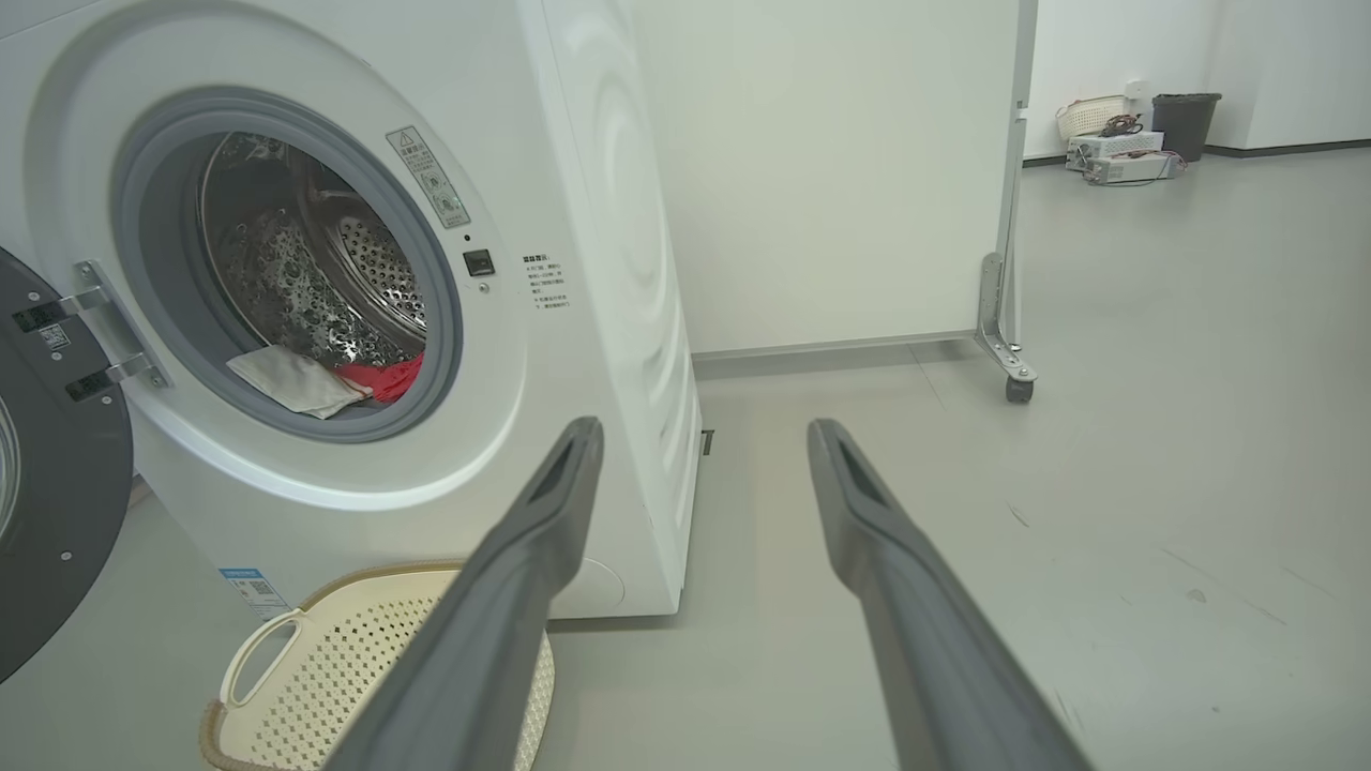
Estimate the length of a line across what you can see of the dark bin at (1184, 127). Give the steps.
Actual size ≈ 24.5 cm
Edge pixels: (1151, 127), (1209, 127)
Apparent size = 1209 − 1151 = 58 px
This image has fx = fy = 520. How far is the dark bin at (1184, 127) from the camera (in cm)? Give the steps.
Distance from the camera = focal length × actual size / apparent size = 520 × 24.5 / 58 = 219.7 cm
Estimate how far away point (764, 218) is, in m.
0.951
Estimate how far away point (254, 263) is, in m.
0.615
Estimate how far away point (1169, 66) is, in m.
2.372
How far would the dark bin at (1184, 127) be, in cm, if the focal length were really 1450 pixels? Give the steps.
Distance from the camera = focal length × actual size / apparent size = 1450 × 24.5 / 58 = 612.5 cm
